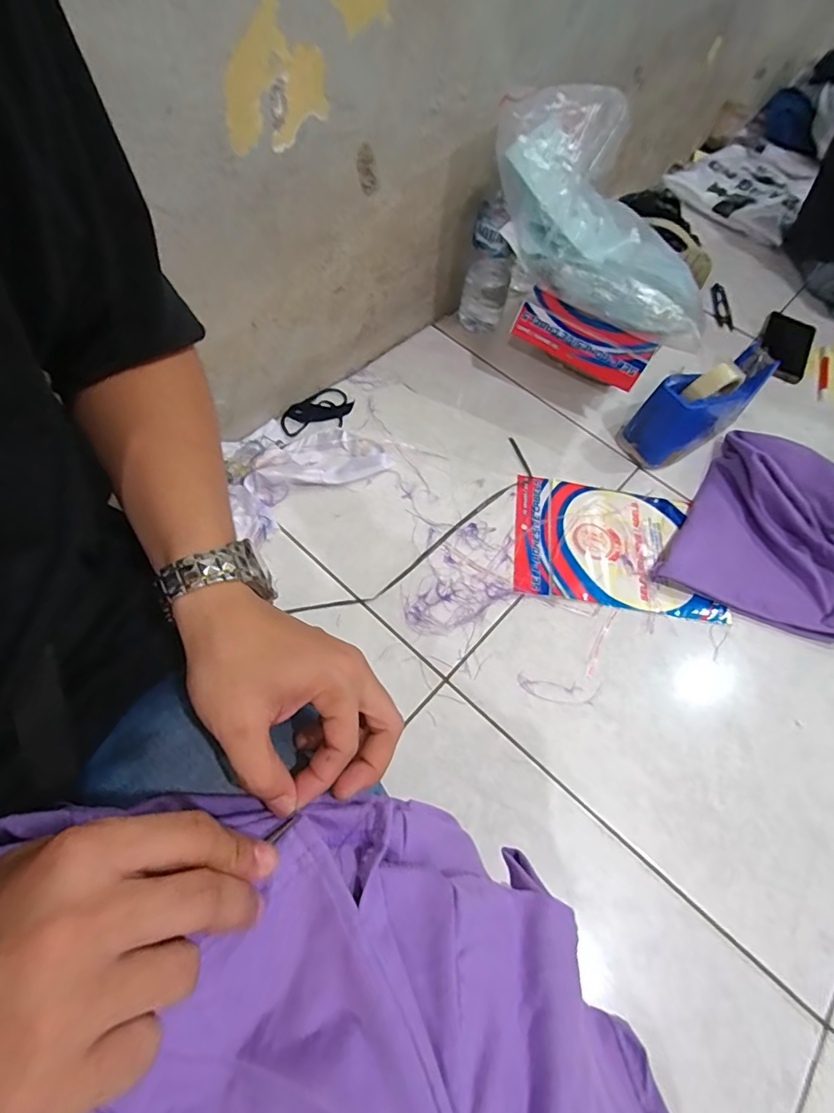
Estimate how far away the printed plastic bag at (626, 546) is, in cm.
61.5
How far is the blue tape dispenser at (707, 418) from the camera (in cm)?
67.2
